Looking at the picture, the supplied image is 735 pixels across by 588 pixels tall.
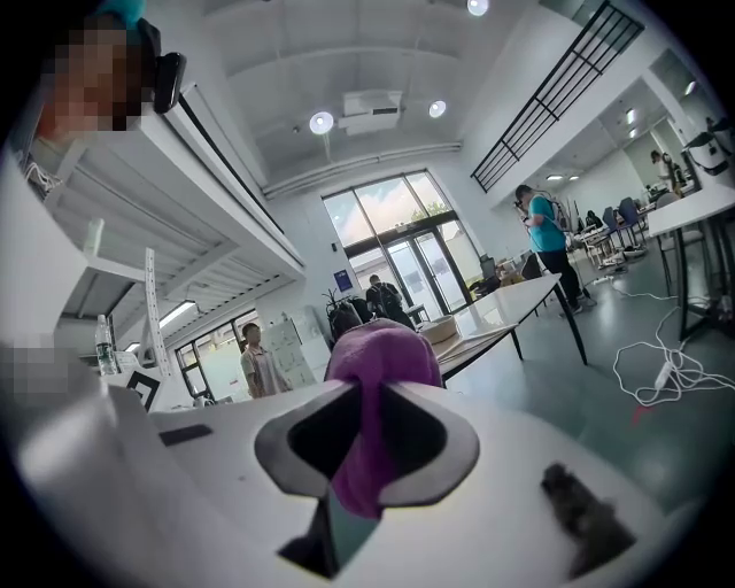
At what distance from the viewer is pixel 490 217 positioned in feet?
14.691

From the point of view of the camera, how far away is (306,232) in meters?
4.023

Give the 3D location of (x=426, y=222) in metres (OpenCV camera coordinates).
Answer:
(1.574, -2.030, 4.618)

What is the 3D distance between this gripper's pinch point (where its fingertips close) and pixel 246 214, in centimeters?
234.6

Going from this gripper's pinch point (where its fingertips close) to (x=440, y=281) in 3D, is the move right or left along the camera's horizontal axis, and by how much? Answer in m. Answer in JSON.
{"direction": "right", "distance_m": 1.840}

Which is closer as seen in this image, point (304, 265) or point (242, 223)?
point (242, 223)

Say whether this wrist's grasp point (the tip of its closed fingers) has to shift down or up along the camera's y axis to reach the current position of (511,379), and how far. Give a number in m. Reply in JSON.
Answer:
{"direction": "down", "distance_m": 0.692}

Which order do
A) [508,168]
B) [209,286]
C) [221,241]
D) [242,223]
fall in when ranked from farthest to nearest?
[508,168] > [209,286] > [221,241] > [242,223]

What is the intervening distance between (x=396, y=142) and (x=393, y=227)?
8.984ft

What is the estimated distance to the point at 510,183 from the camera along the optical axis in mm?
3549

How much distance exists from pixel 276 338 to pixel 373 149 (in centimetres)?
542.9

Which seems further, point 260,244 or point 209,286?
point 209,286

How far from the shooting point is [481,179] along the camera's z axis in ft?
14.561

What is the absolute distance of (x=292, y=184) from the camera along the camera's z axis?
3.771 m

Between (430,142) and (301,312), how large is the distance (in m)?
6.165

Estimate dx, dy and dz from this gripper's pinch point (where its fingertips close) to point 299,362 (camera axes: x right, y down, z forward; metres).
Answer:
(-1.414, 1.306, 3.041)

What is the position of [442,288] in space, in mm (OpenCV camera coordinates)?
(1885, -122, 4391)

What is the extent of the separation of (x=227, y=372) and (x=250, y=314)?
1.582 metres

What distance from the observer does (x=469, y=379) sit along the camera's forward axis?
1.529m

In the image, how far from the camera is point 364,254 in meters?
4.348

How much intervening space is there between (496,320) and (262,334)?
149.47 inches

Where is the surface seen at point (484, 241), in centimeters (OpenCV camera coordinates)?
(319.8, -146.9, 432.0)

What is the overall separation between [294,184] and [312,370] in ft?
14.444

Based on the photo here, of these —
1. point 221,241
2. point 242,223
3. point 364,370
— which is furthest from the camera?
point 221,241

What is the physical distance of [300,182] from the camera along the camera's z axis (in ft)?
12.461

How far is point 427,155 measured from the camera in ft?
15.372

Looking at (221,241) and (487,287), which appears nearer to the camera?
(221,241)
